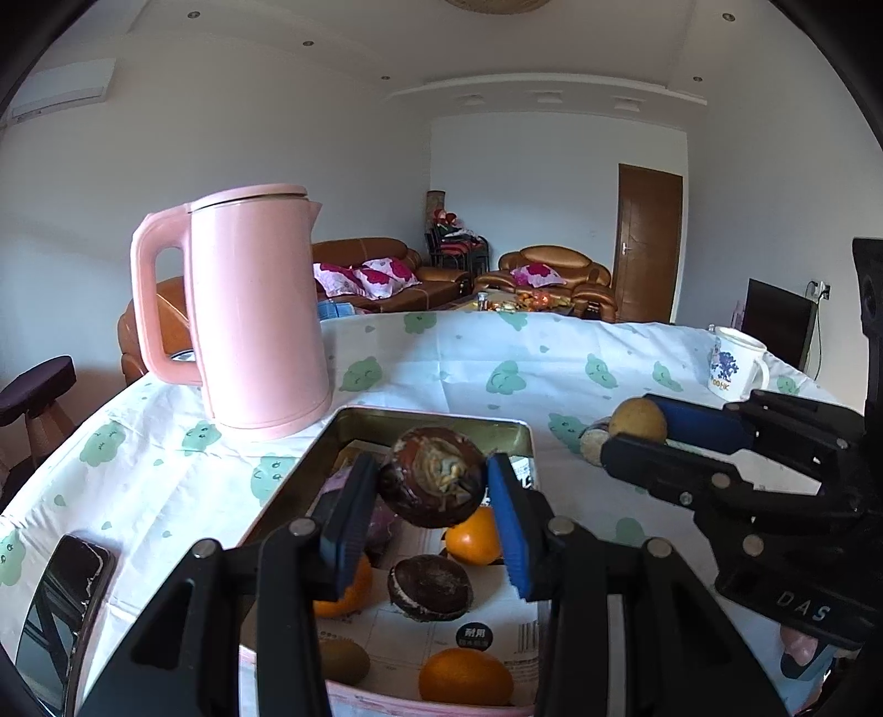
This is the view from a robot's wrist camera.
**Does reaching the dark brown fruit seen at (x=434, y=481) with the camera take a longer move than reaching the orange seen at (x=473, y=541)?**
No

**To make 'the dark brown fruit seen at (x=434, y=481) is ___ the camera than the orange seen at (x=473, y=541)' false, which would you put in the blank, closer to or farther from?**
Farther from

